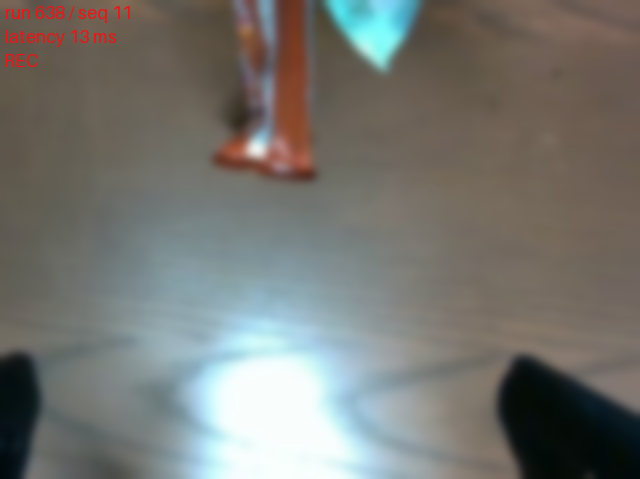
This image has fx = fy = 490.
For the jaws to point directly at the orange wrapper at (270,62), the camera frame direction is up.
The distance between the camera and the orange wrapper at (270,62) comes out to 22.6 cm.
